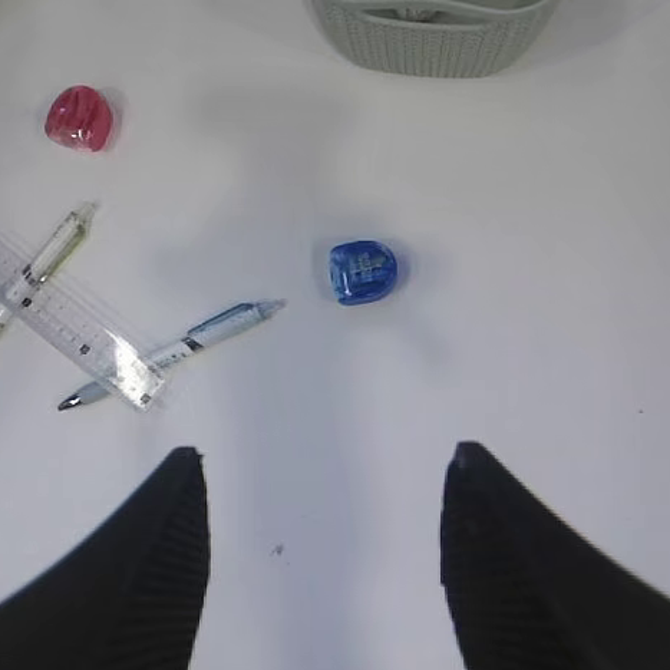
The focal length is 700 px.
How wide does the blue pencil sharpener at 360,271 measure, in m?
0.041 m
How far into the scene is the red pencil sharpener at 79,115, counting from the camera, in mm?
461 mm
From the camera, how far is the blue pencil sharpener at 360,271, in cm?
42.1 cm
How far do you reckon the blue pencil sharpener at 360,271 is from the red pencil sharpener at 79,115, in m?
0.213 m
